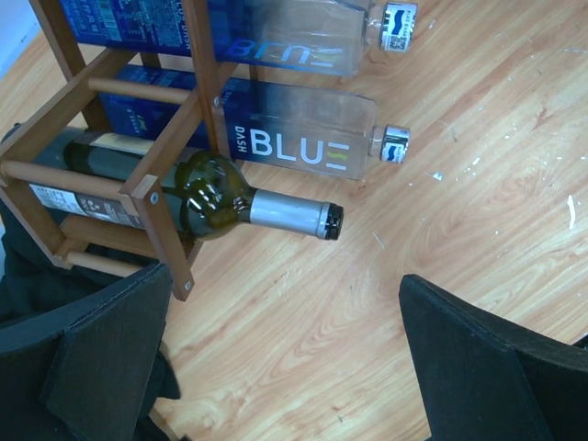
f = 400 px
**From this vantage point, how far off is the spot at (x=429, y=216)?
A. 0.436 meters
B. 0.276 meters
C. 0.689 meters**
A.

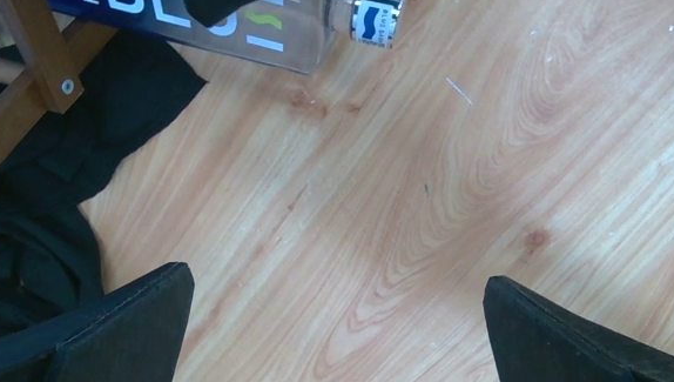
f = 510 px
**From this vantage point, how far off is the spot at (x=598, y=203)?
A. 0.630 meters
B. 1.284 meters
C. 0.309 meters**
C.

